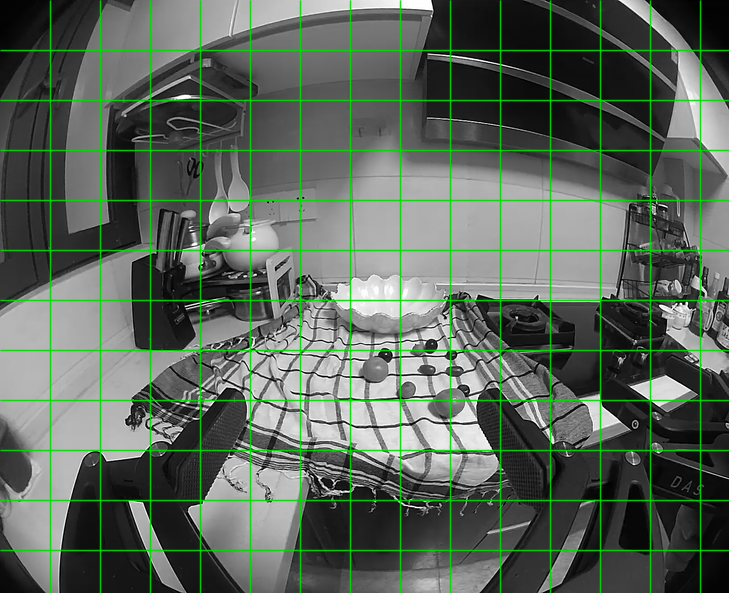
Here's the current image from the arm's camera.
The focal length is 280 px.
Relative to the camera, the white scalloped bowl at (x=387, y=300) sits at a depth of 31in.
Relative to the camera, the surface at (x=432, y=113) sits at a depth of 21in.
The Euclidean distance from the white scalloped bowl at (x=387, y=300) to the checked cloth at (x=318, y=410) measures 17in.
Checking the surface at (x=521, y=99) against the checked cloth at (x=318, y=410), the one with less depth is the checked cloth at (x=318, y=410).
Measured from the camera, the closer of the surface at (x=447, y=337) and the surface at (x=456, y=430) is the surface at (x=456, y=430).
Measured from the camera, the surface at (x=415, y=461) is 12in away.
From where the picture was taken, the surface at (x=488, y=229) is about 30in away.
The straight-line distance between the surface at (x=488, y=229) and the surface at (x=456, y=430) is 25in.
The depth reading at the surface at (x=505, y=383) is 17in.
